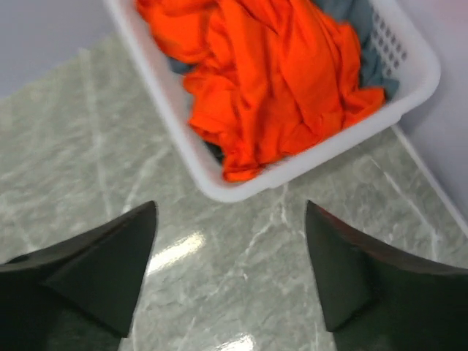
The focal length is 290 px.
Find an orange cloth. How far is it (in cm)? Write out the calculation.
Position in the image: (273, 82)
Opposite edges: (188, 92), (333, 20)
Size in pixels = sqrt((333 - 188)**2 + (92 - 20)**2) = 162 px
Actual size ~ 18.5 cm
Distance = focal length * actual size / size in pixels = 290 * 18.5 / 162 = 33.1 cm
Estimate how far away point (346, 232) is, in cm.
10.0
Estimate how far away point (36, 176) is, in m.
0.43
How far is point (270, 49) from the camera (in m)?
0.33
